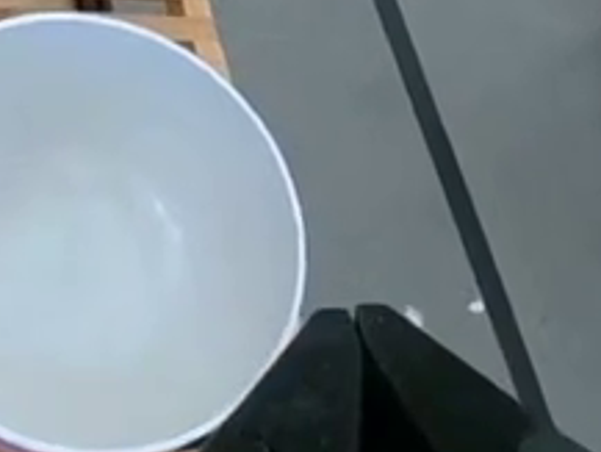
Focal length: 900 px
### Between pixel <137, 228> and pixel <389, 1>, what's the distance?
[1] 1.866 meters
[2] 2.966 meters
[3] 1.174 meters
[4] 0.739 meters
[1] 1.866 meters

### Between pixel <577, 6> and pixel <314, 431>, which is nearer the lens?
[1] pixel <577, 6>
[2] pixel <314, 431>
[2] pixel <314, 431>

### what is distance of pixel <389, 1> to the camera
[1] 4.225 meters
[2] 2.106 meters
[3] 1.049 meters
[2] 2.106 meters

